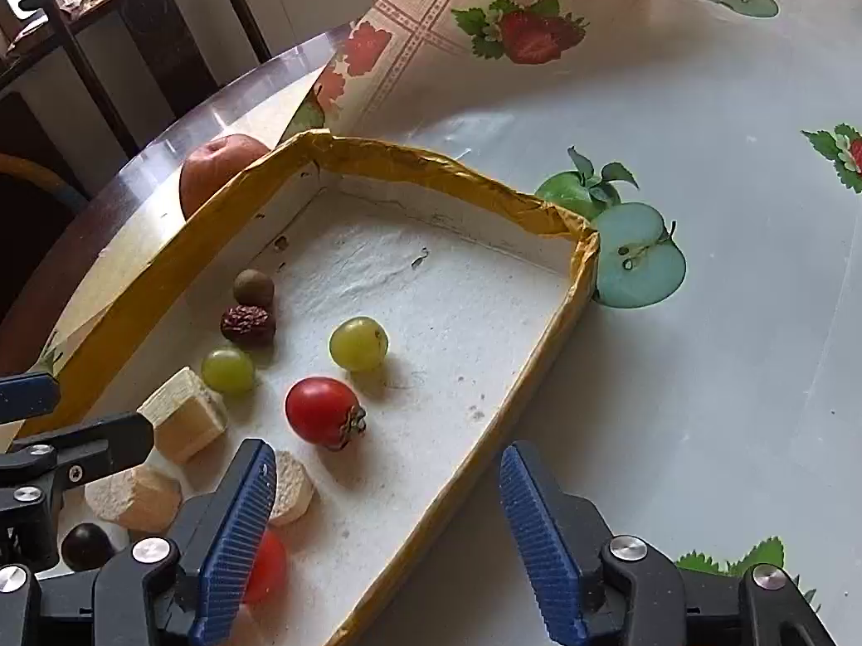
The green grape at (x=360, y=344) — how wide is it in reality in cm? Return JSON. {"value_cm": 2.6}
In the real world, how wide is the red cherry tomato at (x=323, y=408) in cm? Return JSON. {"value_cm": 2.9}
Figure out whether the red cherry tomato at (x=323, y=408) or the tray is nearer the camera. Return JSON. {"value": "red cherry tomato"}
